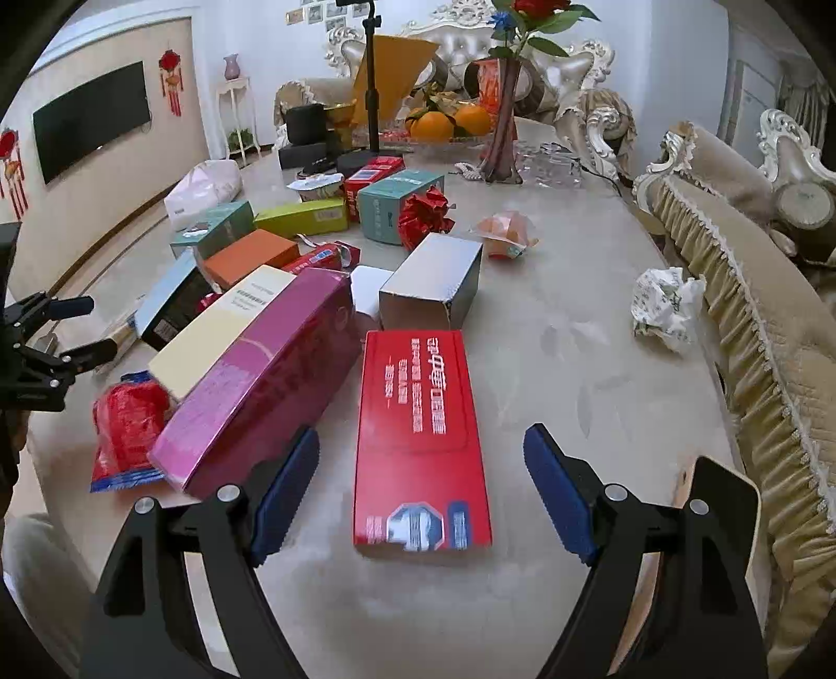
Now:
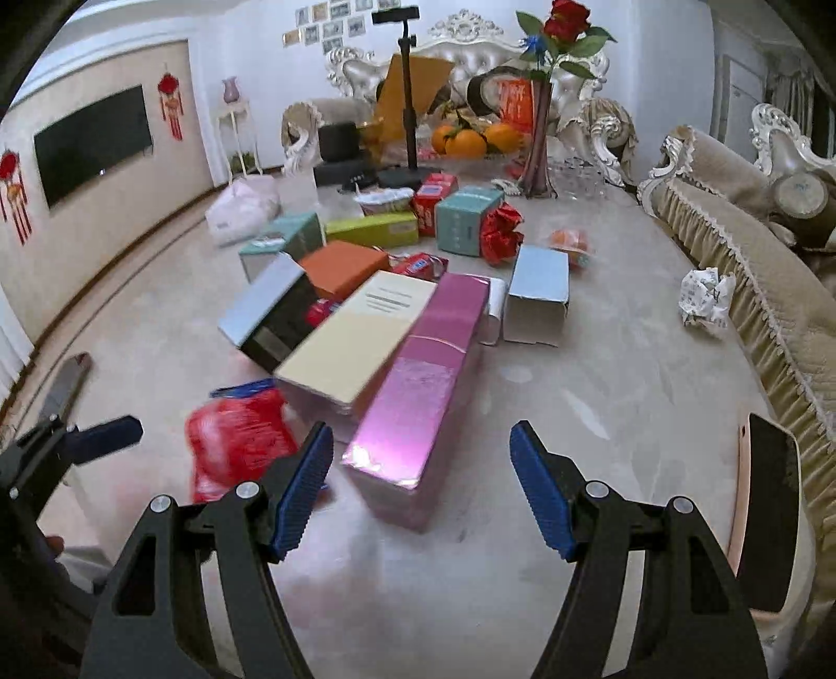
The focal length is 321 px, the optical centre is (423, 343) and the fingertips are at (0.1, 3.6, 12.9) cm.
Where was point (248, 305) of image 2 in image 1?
[154, 299]
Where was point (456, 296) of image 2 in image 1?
[300, 295]
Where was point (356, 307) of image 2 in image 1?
[223, 303]
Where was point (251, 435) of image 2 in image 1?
[129, 418]
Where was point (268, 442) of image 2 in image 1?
[140, 425]
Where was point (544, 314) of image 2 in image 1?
[428, 313]
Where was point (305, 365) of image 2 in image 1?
[165, 360]
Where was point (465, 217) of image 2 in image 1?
[384, 203]
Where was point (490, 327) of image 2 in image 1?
[363, 325]
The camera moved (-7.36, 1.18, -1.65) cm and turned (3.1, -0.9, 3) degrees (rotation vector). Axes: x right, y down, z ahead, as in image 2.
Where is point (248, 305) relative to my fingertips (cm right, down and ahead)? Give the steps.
Match in image 1: (154, 299)
Lens distortion: too large to triangulate
Estimated depth: about 18.4 cm
Right of the camera: about -11.2 cm
Down from the camera: about -2.4 cm
Offset = (right, down, depth) - fingertips = (-11.2, -2.4, 18.4) - (0.1, 3.6, 12.9) = (-11.3, -6.0, 5.5) cm
Between the fingers? no
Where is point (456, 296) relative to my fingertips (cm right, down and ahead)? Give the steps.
Match in image 1: (300, 295)
Lens distortion: small
With the camera's turn undone = (300, 295) rotated by (-3.1, 0.9, -3) degrees = (305, 319)
Parallax in x = 305 - 456 = -151 px
Pixels from centre = 305 - 423 = -118 px
Depth = (focal length * move right - pixels from centre * move ahead) / parallax = (321 * (-7.36) - (-118) * (-1.65)) / (-151) = (-2362.56 - 194.7) / (-151) = -2557.26 / (-151) = 16.9 cm
Right of the camera = (x - centre x) * depth / focal length = (456 - 423) * 16.9 / 321 = 1.7 cm
Down from the camera = (y - centre y) * depth / focal length = (296 - 343) * 16.9 / 321 = -2.5 cm
Offset = (right, down, depth) - fingertips = (1.7, -2.5, 16.9) - (0.1, 3.6, 12.9) = (1.6, -6.1, 4.0) cm
Between the fingers? no
